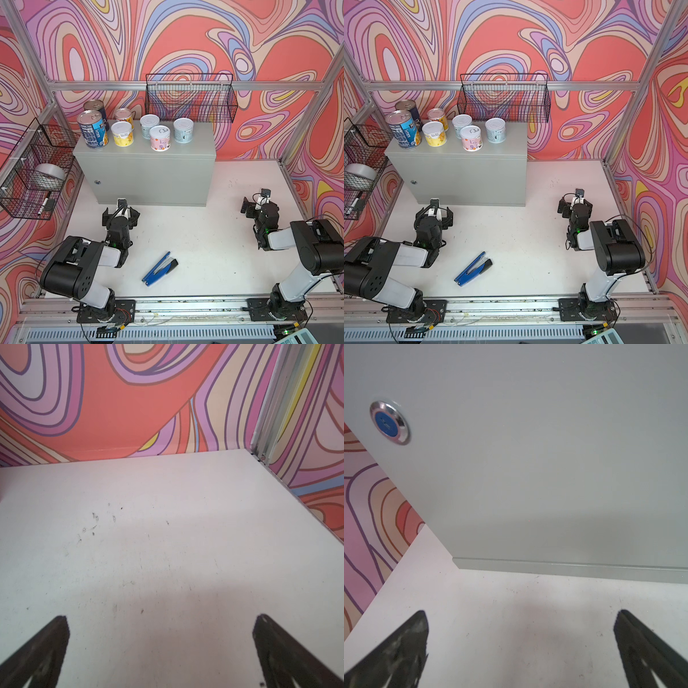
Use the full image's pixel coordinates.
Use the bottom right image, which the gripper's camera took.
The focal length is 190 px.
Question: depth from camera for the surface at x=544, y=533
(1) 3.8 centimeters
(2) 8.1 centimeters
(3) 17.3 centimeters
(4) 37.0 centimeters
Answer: (3) 17.3 centimeters

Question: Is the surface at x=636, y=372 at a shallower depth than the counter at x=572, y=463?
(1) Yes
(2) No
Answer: (1) Yes

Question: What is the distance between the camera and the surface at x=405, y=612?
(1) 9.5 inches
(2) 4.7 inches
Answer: (1) 9.5 inches

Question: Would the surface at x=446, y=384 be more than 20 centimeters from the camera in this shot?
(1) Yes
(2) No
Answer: (2) No

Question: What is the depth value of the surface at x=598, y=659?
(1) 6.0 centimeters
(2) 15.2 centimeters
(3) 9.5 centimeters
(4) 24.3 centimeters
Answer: (2) 15.2 centimeters

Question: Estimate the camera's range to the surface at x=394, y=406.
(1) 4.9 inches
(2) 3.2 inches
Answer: (1) 4.9 inches

